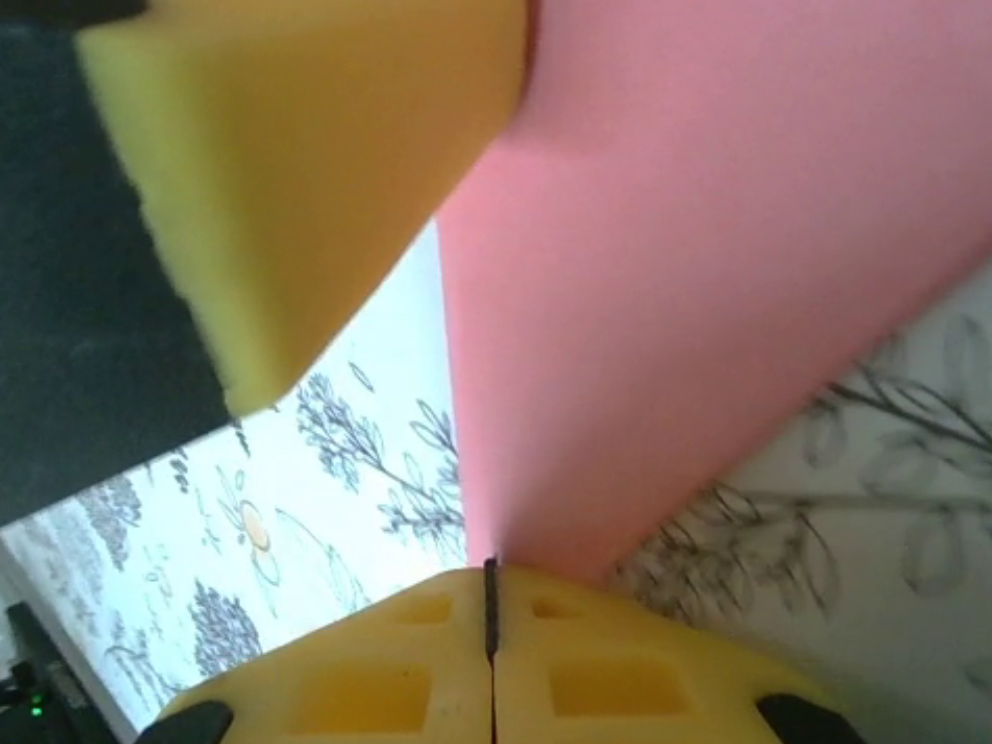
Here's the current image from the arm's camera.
| estimated depth of the pink sheet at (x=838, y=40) | 5.4 cm |
| left-right and up-down from the gripper's centerline to the pink sheet | right by 2.3 cm; up by 6.4 cm |
